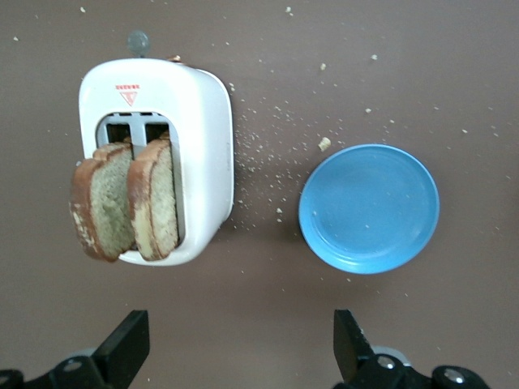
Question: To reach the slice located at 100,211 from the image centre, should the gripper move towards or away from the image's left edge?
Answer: towards

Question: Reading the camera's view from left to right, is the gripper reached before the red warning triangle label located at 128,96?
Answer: no

